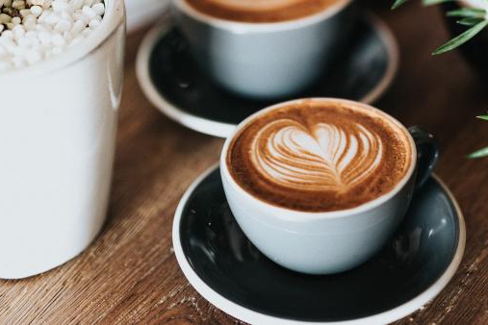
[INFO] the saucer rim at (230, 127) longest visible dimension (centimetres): 15.4
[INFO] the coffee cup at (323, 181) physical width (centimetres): 9.9
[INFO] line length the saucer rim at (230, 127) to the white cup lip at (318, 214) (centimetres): 13.0
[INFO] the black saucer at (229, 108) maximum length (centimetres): 15.8
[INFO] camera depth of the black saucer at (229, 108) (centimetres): 58.2
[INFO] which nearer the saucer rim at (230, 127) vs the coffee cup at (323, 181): coffee cup
